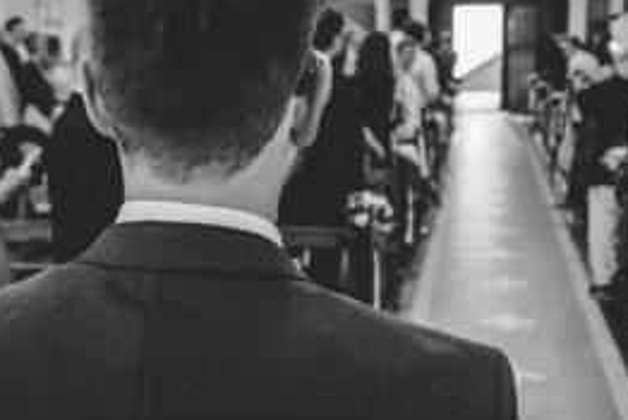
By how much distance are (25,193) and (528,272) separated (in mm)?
4325

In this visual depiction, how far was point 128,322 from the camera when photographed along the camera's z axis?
0.86 m

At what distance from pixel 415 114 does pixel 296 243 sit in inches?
193

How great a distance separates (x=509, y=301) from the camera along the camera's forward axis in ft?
23.5

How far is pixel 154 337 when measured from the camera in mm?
848

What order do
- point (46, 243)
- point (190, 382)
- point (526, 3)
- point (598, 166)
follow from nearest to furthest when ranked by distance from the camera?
point (190, 382) < point (46, 243) < point (598, 166) < point (526, 3)

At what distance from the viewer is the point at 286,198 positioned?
444 cm

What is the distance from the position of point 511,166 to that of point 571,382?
8420 millimetres

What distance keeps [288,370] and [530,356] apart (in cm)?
538

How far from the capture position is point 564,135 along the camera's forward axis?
10964 mm

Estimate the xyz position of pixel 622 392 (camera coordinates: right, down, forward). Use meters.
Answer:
(1.73, 1.03, 5.42)

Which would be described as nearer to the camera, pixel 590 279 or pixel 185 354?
pixel 185 354

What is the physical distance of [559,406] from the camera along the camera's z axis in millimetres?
5200

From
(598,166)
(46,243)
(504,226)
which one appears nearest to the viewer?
(46,243)

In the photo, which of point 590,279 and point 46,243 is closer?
point 46,243

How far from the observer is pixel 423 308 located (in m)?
6.95

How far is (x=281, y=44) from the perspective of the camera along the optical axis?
0.92 m

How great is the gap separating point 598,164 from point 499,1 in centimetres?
1501

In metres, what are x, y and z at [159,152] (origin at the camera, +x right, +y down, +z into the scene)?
(-0.15, -0.06, 0.93)

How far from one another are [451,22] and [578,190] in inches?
520

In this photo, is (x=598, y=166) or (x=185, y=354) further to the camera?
(x=598, y=166)

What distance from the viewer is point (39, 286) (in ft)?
3.03

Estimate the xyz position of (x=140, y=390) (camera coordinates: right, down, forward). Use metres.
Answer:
(-0.16, 0.16, 0.84)
